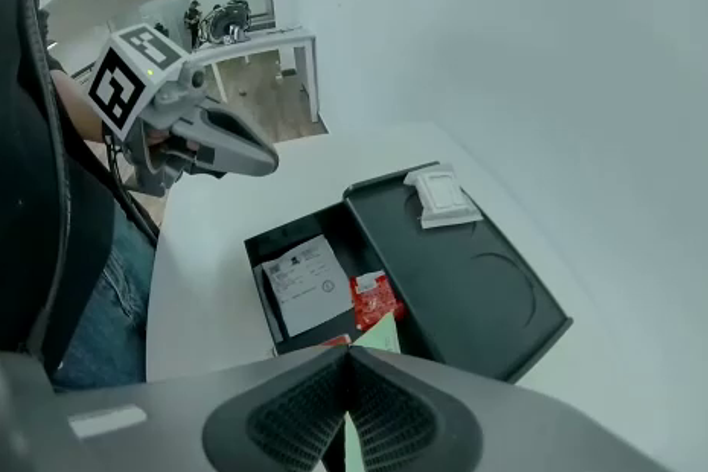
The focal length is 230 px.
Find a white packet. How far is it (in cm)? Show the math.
Position in the image: (440, 195)
Edge pixels: (429, 167), (453, 224)
Apparent span = sqrt((453 - 429)^2 + (224 - 167)^2) = 62 px
True span: about 6.9 cm
Distance = focal length * true span / apparent span = 230 * 6.9 / 62 = 25.6 cm
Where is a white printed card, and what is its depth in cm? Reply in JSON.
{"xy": [308, 280], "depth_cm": 25.5}
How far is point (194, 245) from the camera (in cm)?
29.6
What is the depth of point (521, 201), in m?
0.363
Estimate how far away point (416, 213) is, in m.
0.251
